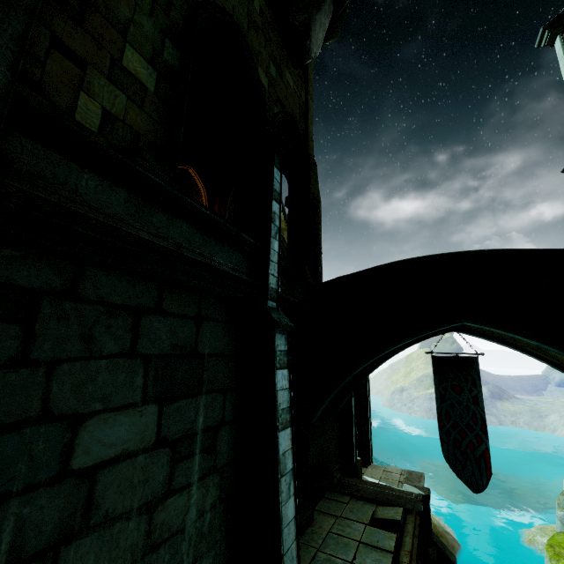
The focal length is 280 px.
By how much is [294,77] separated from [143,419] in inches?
439

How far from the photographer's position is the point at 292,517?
17.4 feet

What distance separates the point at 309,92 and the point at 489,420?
187ft

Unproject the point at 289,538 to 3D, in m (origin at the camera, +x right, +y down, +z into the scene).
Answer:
(0.14, 4.63, 5.10)

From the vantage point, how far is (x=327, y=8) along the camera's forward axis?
10.2m

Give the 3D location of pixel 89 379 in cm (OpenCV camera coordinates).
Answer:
(-217, 110, 318)

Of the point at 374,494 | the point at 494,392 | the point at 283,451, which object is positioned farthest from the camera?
the point at 494,392

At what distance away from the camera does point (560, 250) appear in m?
7.04

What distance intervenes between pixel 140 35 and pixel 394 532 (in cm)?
1213

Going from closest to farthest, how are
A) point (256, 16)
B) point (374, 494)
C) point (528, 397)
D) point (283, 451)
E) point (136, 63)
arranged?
point (136, 63)
point (283, 451)
point (256, 16)
point (374, 494)
point (528, 397)

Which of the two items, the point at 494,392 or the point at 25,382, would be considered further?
the point at 494,392

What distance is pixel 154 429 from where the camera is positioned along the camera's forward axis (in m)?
3.85

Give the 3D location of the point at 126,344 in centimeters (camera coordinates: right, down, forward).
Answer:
(-198, 79, 359)

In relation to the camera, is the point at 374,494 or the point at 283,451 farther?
the point at 374,494

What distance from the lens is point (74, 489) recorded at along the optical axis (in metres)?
2.96

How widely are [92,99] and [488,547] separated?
2718cm

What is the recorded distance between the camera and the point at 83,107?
11.2 ft

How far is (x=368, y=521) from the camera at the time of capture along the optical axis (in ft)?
25.9

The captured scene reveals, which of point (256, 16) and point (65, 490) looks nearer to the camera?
point (65, 490)

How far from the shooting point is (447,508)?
21.0 m

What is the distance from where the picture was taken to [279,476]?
16.7ft

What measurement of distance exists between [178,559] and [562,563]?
17.1 metres

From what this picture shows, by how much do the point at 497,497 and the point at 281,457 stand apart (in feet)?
136
